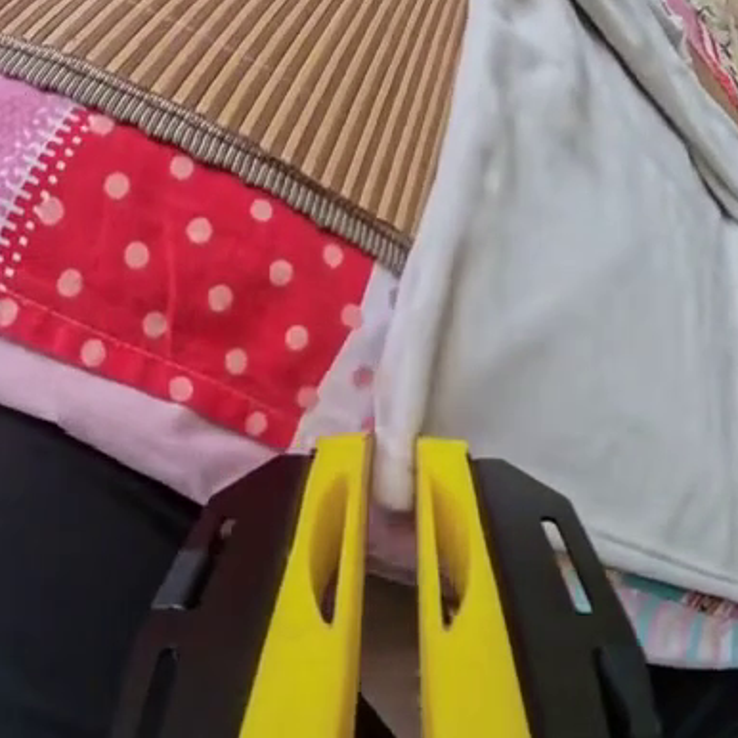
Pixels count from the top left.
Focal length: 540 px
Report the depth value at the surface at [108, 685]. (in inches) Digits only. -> 6.6
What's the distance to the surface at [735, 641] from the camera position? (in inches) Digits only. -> 21.9
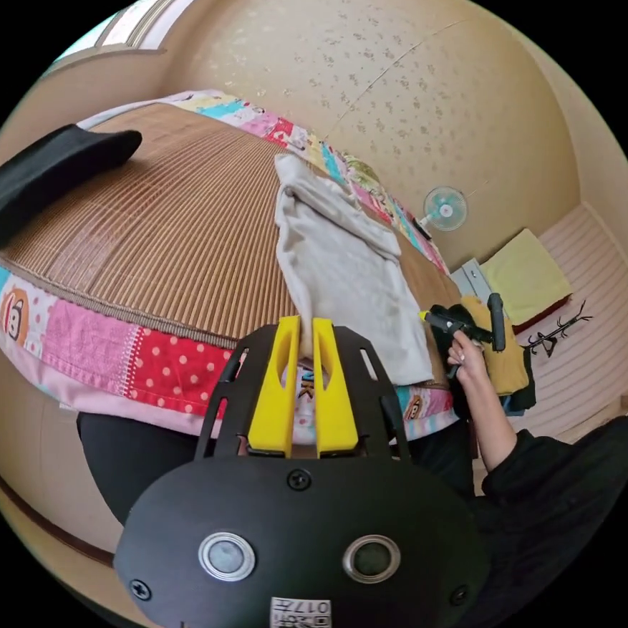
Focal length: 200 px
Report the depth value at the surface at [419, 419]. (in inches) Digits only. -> 22.3
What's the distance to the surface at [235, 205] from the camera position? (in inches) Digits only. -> 17.5
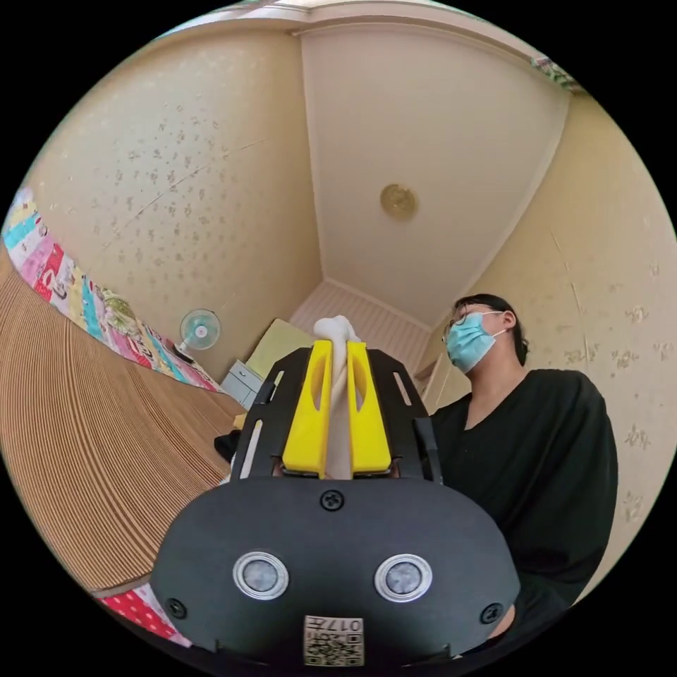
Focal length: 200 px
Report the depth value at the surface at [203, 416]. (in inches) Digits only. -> 42.1
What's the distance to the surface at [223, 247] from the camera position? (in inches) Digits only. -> 80.0
